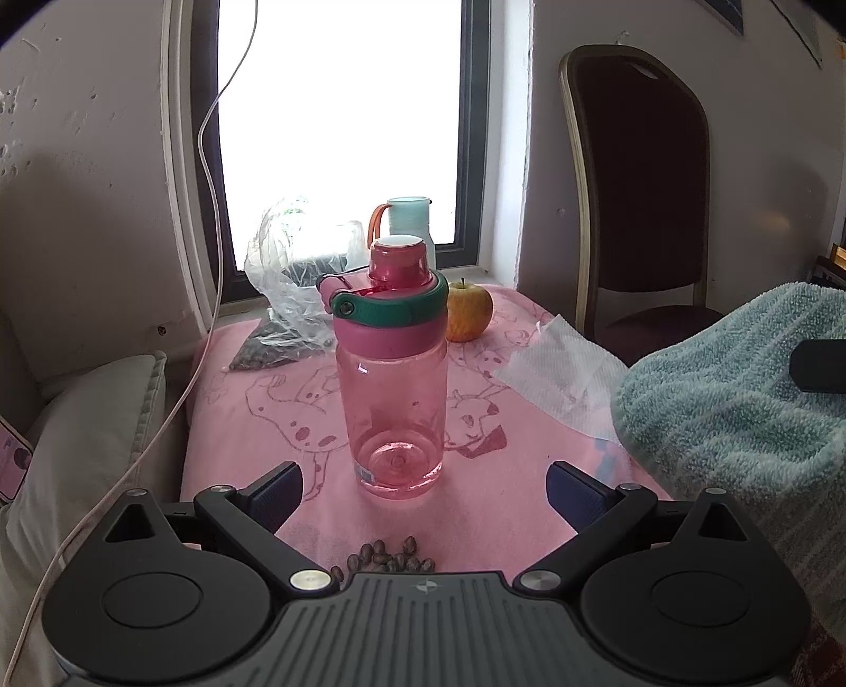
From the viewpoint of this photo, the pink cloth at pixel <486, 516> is 27.5cm away.
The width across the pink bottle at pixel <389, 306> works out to 6.7cm.
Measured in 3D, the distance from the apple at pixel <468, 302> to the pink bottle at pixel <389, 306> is 27.4cm.
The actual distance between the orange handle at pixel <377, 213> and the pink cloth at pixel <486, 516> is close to 35.4cm.
